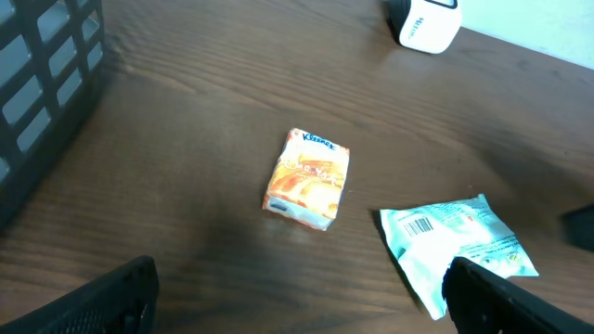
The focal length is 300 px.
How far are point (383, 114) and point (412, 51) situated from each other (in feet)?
0.583

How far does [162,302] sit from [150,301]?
3.70 inches

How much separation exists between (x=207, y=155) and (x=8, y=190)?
11.7 cm

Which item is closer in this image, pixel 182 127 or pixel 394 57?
pixel 182 127

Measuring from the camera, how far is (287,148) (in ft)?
0.757

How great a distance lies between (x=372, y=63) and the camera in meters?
0.395

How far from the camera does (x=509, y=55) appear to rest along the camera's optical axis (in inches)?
22.13

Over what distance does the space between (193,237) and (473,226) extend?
22.2 cm

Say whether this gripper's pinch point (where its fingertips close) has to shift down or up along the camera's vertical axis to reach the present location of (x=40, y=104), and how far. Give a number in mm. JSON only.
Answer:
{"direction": "up", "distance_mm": 67}

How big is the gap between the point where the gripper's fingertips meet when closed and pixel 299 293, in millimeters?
116

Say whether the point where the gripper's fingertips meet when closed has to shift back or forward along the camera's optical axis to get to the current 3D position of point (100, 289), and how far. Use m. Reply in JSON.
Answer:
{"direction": "back", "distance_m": 0.024}

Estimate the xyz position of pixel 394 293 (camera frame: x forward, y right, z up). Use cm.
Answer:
(22.0, 7.1, -9.3)

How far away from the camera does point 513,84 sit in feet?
1.608

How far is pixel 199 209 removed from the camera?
8.33 inches

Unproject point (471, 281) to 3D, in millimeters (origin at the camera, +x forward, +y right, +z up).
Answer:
(79, 46, -30)

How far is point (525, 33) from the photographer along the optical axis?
1.960ft

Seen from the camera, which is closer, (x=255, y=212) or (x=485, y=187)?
(x=255, y=212)

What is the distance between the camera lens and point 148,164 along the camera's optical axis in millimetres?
219

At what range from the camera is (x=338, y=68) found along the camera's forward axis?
0.365 m

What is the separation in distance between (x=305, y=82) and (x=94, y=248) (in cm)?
24.5

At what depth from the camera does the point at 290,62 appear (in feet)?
1.122

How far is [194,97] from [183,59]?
0.053 metres

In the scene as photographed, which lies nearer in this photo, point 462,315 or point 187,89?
point 462,315

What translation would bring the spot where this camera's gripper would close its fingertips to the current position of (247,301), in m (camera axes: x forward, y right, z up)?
(0.092, -0.031, -0.050)

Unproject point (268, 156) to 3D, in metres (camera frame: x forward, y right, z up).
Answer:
(0.257, -0.026, 0.010)

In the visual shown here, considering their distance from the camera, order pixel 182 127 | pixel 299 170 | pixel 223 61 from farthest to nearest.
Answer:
pixel 223 61 > pixel 182 127 > pixel 299 170

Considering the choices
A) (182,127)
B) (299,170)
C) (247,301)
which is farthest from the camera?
(182,127)
